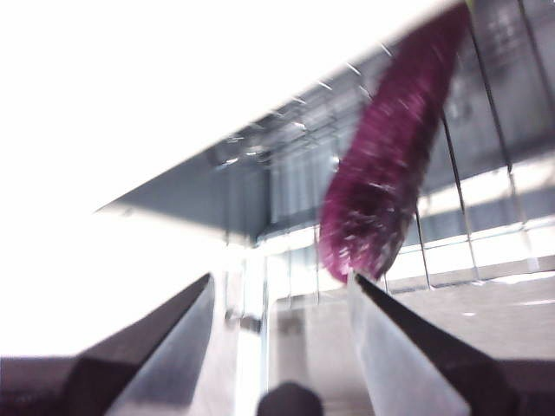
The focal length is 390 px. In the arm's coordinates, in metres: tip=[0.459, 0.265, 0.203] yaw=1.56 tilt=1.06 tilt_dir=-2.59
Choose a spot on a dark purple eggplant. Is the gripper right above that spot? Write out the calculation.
Dark purple eggplant: pixel (370, 198)
Going straight down, the gripper lands at: (483, 351)
Offset right in the picture ≈ 0.004 m
Offset up in the picture ≈ 0.055 m
Picture right, in the arm's axes = (cos(yaw), sin(yaw)) = (cos(1.56), sin(1.56)) = (0.011, 1.000)
Picture up, in the arm's axes = (-sin(yaw), cos(yaw)) = (-1.000, 0.011)
Move = offset right × picture right + offset up × picture up = 0.004 × (0.011, 1.000) + 0.055 × (-1.000, 0.011) = (-0.055, 0.005) m
Goal = tip + move = (0.459, 0.265) + (-0.055, 0.005) = (0.404, 0.270) m
Length of the move = √((-0.055)² + 0.005²) = 0.055 m
Lined up (within 0.02 m)? 0.055 ≥ 0.02, so no
